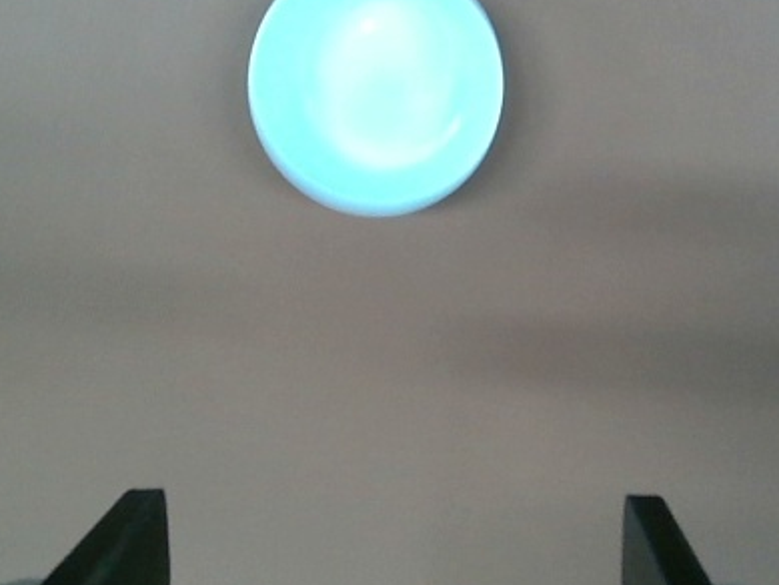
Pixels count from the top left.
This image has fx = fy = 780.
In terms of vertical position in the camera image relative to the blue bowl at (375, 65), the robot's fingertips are further down.
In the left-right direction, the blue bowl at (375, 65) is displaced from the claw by 0.03 m to the left.
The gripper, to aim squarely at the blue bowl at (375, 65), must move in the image up.
